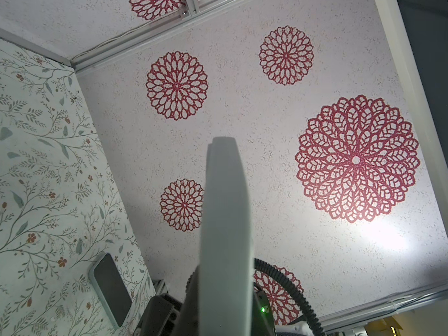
Width of the phone please.
=> Around 7.0cm.
The phone — real length?
=> Around 15.0cm.
